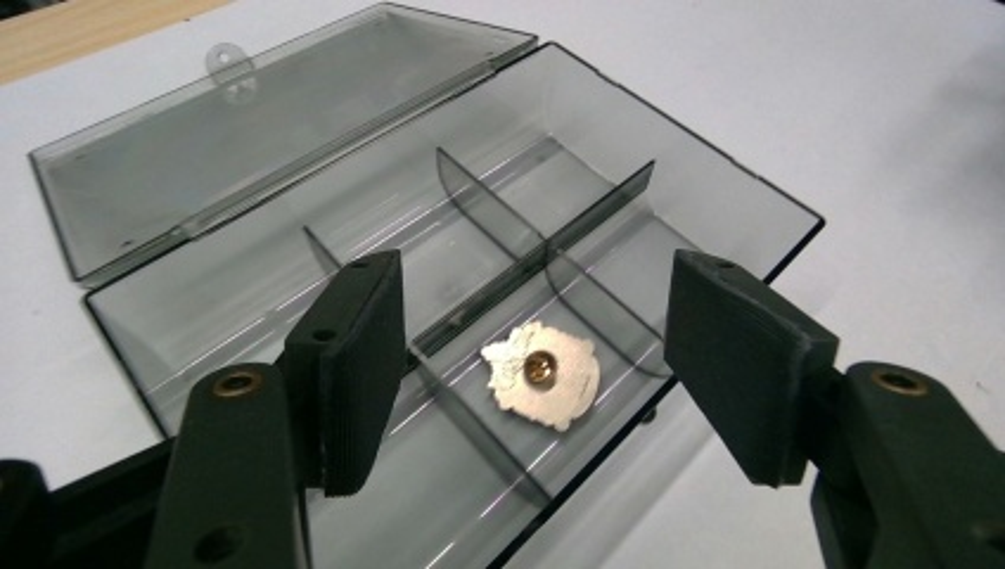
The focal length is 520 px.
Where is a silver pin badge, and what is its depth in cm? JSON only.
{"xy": [546, 368], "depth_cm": 17.5}
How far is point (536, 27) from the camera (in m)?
0.285
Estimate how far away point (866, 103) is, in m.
0.267
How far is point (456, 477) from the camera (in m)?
0.157
